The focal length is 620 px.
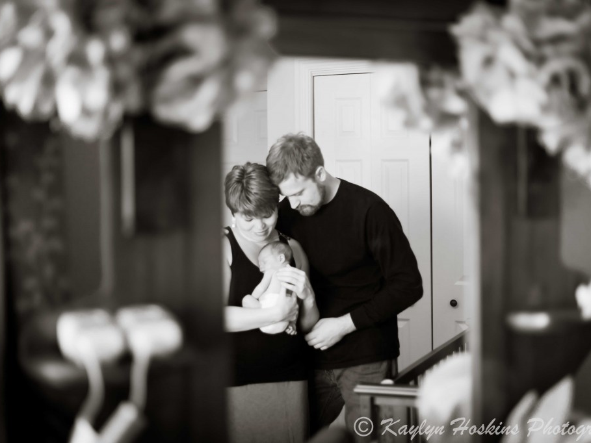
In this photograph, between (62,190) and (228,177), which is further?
(228,177)

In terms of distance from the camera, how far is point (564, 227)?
0.72 metres

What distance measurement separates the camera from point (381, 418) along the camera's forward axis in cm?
155

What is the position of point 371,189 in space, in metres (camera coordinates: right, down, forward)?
(0.37, -0.15, 3.03)

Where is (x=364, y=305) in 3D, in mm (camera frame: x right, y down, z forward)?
(225, 275, 2023)

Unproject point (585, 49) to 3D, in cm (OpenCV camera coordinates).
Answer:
(31, -18, 65)

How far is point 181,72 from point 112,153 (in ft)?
0.32

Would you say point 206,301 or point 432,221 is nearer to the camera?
point 206,301

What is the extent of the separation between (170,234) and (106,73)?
0.48 ft

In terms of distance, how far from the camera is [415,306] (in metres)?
2.97

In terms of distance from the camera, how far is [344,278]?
2.09 meters

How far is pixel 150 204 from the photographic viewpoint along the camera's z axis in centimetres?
54

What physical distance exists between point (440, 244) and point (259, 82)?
250 cm

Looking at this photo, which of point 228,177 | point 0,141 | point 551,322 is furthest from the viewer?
point 228,177

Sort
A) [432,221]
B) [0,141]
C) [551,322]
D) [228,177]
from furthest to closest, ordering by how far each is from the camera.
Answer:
[432,221], [228,177], [551,322], [0,141]

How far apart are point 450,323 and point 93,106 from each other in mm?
2657

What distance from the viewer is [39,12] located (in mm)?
490

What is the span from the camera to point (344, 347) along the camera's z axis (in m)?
2.06

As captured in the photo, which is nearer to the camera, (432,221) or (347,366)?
(347,366)

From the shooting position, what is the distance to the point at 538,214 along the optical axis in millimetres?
694

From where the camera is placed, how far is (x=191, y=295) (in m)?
0.57

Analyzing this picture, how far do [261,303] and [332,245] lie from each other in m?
0.31

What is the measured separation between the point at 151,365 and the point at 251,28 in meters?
0.30
